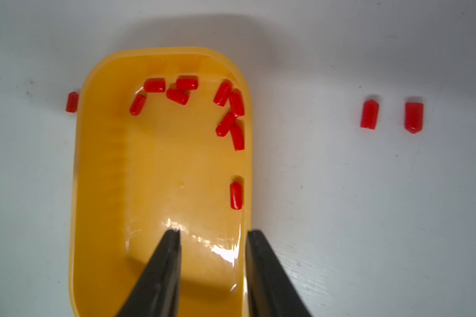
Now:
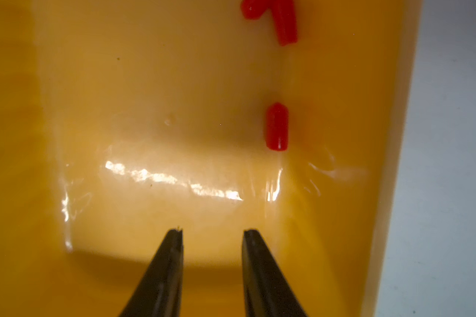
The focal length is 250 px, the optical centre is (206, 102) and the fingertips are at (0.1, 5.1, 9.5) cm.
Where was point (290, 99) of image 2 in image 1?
[241, 180]
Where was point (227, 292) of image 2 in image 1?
[208, 303]
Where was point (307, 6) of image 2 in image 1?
[247, 131]
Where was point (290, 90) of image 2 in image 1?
[241, 174]
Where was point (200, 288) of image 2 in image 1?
[193, 296]
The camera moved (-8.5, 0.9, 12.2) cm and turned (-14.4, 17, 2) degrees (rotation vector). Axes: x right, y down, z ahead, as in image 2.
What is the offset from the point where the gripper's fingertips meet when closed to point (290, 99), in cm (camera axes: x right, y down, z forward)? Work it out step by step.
Match in image 1: (241, 180)
Lens distortion: small
Without the rotation = (241, 180) rotated by (14.4, -17, -2) degrees = (168, 115)
Disparity in x = 168 - 290 = -122 px
Pixels from centre = 168 - 206 = -38 px
Depth = (focal length × move right - pixels from centre × move ahead) / disparity = (250 × (-8.5) - (-38) × 12.2) / (-122) = (-2125 - (-463.6)) / (-122) = -1661.4 / (-122) = 13.6 cm
Right of the camera = (x - centre x) × depth / focal length = (290 - 206) × 13.6 / 250 = 4.6 cm
Down from the camera = (y - centre y) × depth / focal length = (99 - 102) × 13.6 / 250 = -0.2 cm
From the fingertips = (right, down, depth) - fingertips = (4.6, -0.2, 13.6) - (0.1, 5.1, 9.5) = (4.5, -5.3, 4.1) cm
If I closed now, would that point be between the fingertips? no
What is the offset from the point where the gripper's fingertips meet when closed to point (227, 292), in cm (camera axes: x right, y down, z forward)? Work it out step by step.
Match in image 1: (208, 303)
Lens distortion: small
Without the rotation = (208, 303) rotated by (14.4, -17, -2) degrees = (142, 221)
Disparity in x = 142 - 227 = -85 px
Pixels from centre = 142 - 206 = -64 px
Depth = (focal length × move right - pixels from centre × move ahead) / disparity = (250 × (-8.5) - (-64) × 12.2) / (-85) = (-2125 - (-780.8)) / (-85) = -1344.2 / (-85) = 15.8 cm
Right of the camera ≈ 1.3 cm
Down from the camera ≈ 11.3 cm
From the fingertips = (right, down, depth) - fingertips = (1.3, 11.3, 15.8) - (0.1, 5.1, 9.5) = (1.2, 6.2, 6.3) cm
If I closed now, would that point be between the fingertips? no
